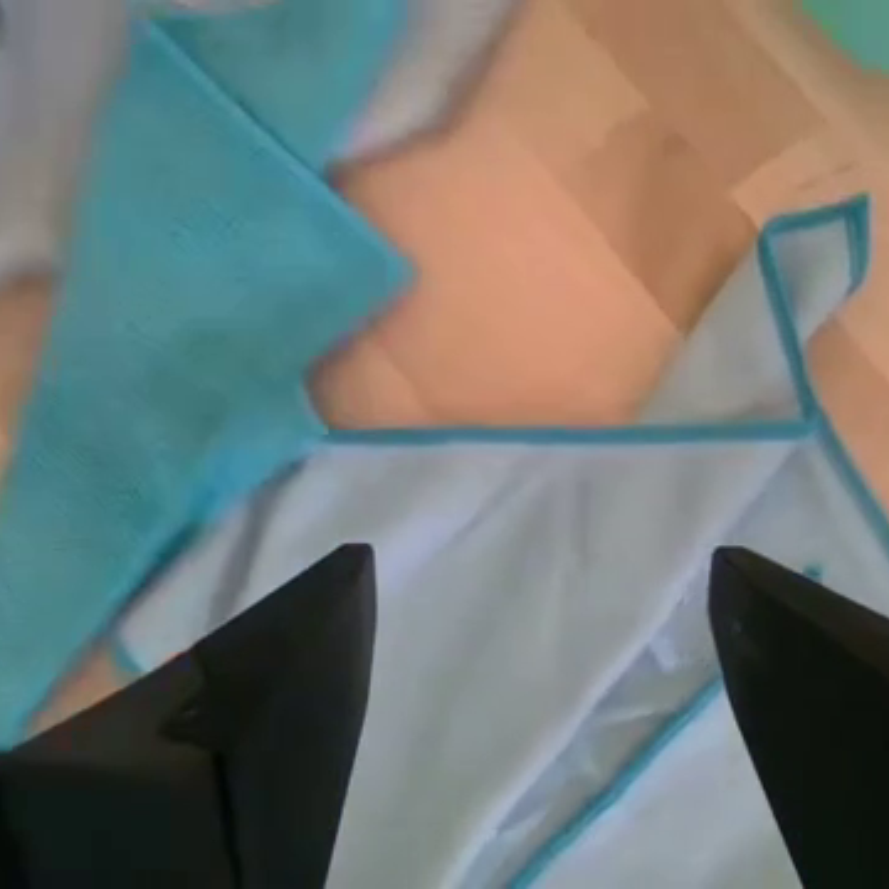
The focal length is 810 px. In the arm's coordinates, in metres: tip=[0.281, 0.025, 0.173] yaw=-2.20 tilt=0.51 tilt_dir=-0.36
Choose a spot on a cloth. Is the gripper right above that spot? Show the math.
Cloth: pixel (544, 532)
Where the gripper would land: (585, 560)
Offset right in the image: about -0.014 m
Offset up in the image: about 0.011 m
Image right, in the arm's axes = (cos(yaw), sin(yaw)) = (cos(-2.20), sin(-2.20)) = (-0.589, -0.808)
Image up, in the arm's axes = (-sin(yaw), cos(yaw)) = (0.808, -0.589)
Move = offset right * image right + offset up * image up = -0.014 * (-0.589, -0.808) + 0.011 * (0.808, -0.589) = (0.017, 0.005) m
Goal = tip + move = (0.281, 0.025) + (0.017, 0.005) = (0.298, 0.030) m
Distance to move = sqrt(0.017^2 + 0.005^2) = 0.018 m
Lined up (within 0.02 m)? 0.018 < 0.02, so yes
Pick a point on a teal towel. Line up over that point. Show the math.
Teal towel: pixel (230, 272)
Where the gripper would land: (585, 560)
Offset right in the image: about -0.137 m
Offset up in the image: about 0.114 m
Image right, in the arm's axes = (cos(yaw), sin(yaw)) = (cos(-2.20), sin(-2.20)) = (-0.589, -0.808)
Image up, in the arm's axes = (-sin(yaw), cos(yaw)) = (0.808, -0.589)
Move = offset right * image right + offset up * image up = -0.137 * (-0.589, -0.808) + 0.114 * (0.808, -0.589) = (0.173, 0.044) m
Goal = tip + move = (0.281, 0.025) + (0.173, 0.044) = (0.454, 0.069) m
Distance to move = sqrt(0.173^2 + 0.044^2) = 0.179 m
Lined up before moving (within 0.02 m)? 0.179 >= 0.02, so no
